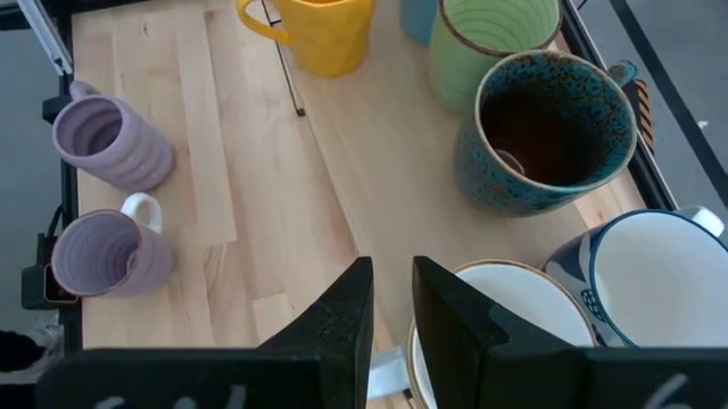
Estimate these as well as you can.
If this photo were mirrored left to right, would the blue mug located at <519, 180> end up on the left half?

Yes.

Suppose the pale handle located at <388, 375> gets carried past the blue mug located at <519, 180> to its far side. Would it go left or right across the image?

Right.

